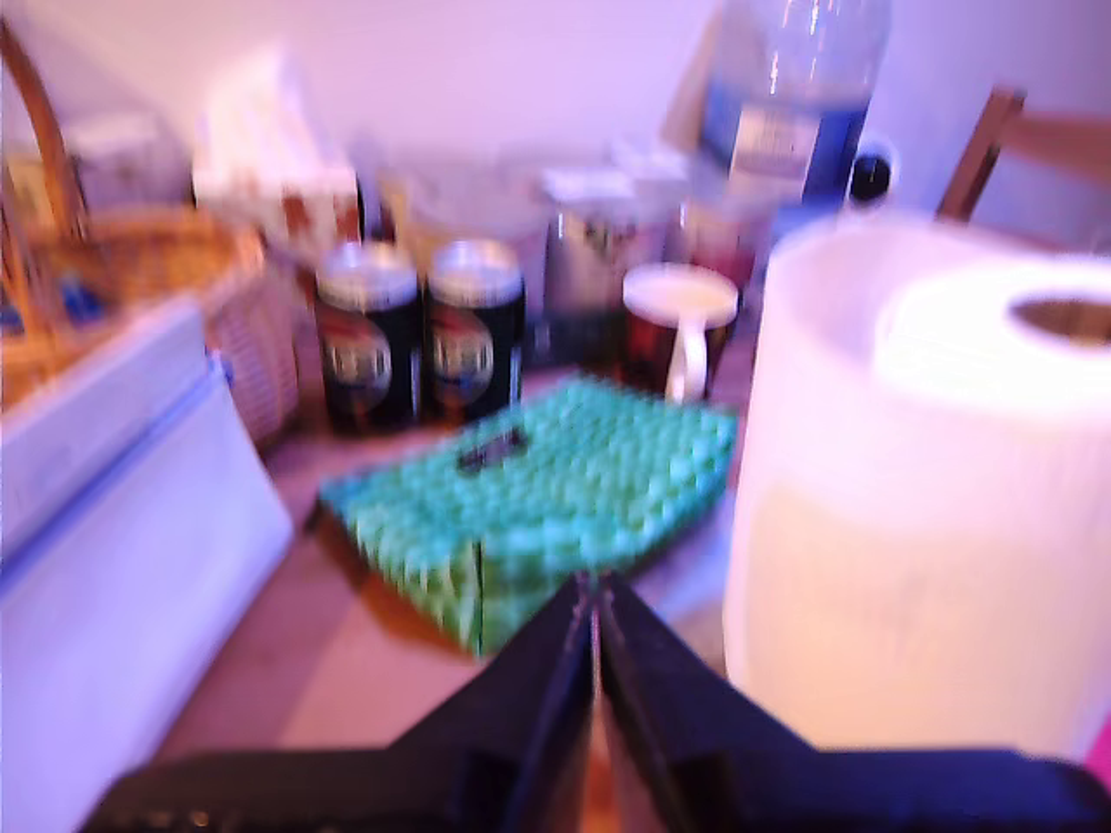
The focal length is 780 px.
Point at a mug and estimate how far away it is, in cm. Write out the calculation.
Location: (681, 308)
Edges: (625, 333), (729, 333)
Apparent span = 729 - 625 = 104 px
True span ≈ 7.2 cm
Distance from the camera = focal length × true span / apparent span = 780 × 7.2 / 104 = 54.0 cm
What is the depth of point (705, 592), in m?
0.417
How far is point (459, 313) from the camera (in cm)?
47.7
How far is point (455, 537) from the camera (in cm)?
39.4
